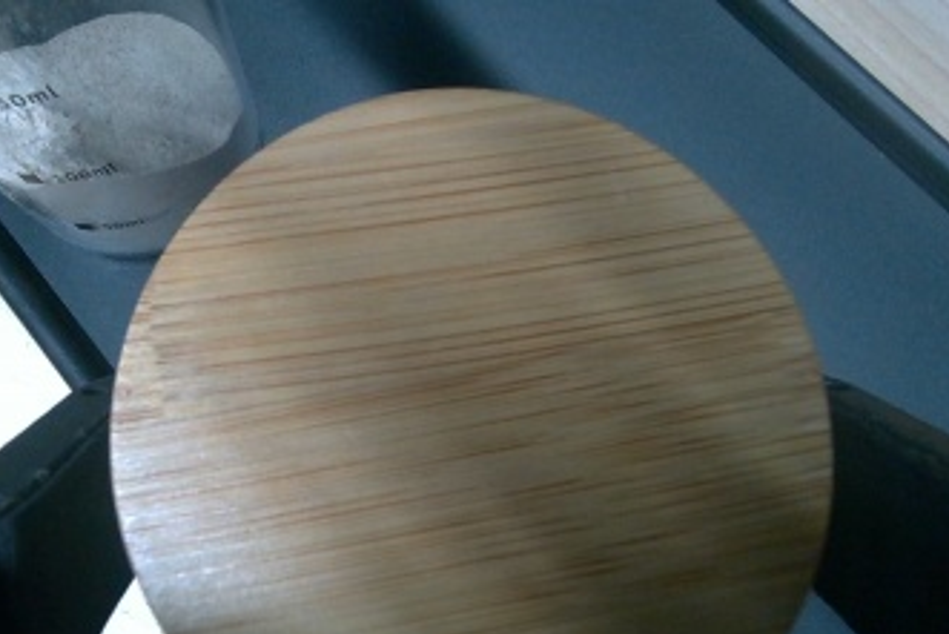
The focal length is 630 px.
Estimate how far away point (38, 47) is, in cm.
8.2
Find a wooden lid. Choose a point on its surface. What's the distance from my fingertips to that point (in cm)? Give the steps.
Where the fingertips would meet: at (441, 380), depth ≈ 11.2 cm
Wooden lid: at (474, 451), depth ≈ 5.8 cm
Forward = object depth - fingertip depth = 5.8 - 11.2 = -5.4 cm
Right of the fingertips ≈ -0.1 cm
Down from the fingertips ≈ 0.4 cm
Distance = √(forward² + right² + down²) = √((-5.4)² + (-0.1)² + 0.4²) = 5.4 cm
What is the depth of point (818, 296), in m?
0.15
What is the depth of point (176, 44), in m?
0.10
